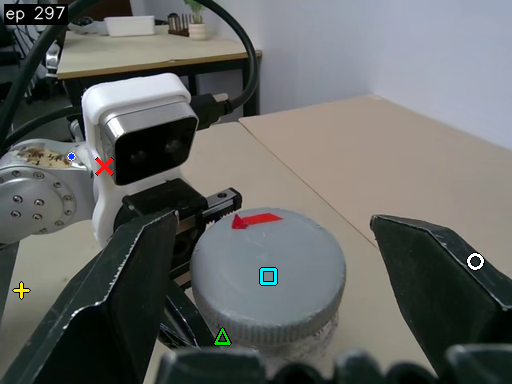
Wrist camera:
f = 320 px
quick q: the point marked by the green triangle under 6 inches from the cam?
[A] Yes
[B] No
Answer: A
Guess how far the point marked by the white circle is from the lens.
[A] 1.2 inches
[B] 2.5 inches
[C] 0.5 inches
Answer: B
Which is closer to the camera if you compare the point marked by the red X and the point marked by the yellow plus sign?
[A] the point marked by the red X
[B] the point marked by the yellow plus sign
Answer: A
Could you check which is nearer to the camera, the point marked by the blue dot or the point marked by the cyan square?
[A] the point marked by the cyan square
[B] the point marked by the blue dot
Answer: A
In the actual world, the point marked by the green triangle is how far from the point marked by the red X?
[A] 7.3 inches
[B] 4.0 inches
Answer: B
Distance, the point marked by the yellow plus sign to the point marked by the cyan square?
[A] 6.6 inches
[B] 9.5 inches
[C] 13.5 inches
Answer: C
